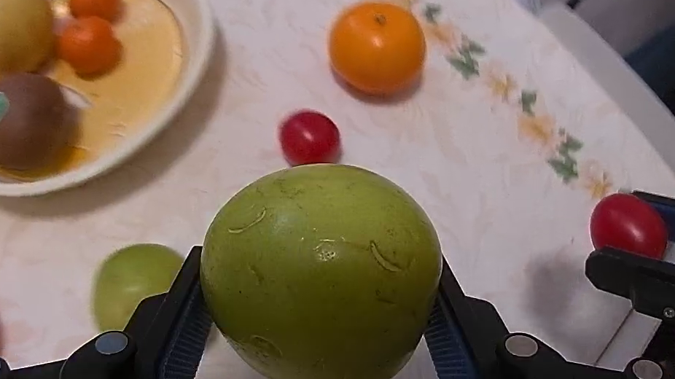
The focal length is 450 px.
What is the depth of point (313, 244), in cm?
8.0
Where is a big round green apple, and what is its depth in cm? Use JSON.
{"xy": [322, 281], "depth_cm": 7.8}
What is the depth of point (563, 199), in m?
0.26
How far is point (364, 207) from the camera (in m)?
0.09
